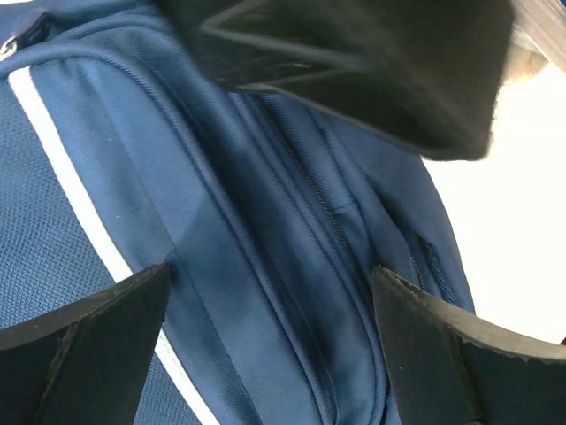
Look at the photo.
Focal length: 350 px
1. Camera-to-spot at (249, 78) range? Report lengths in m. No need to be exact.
0.08 metres
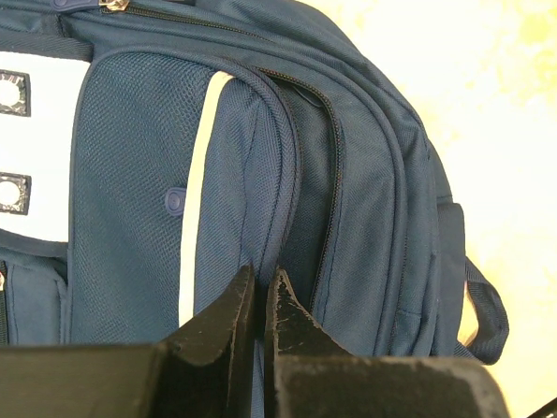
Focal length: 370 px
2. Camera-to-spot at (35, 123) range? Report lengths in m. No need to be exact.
0.23 metres
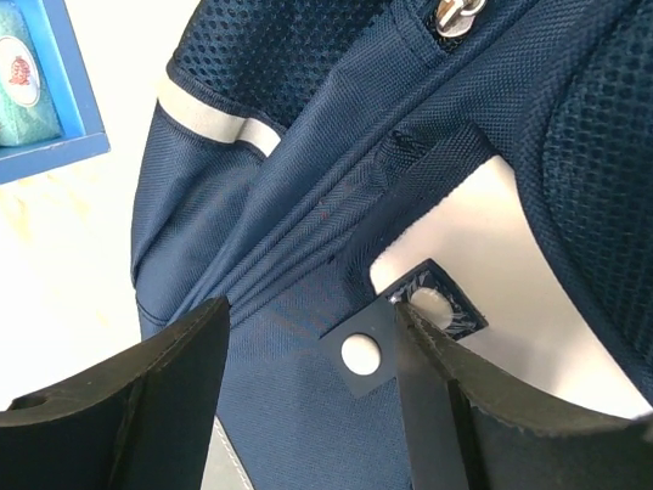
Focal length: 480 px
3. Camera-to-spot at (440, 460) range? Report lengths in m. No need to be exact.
0.09 metres
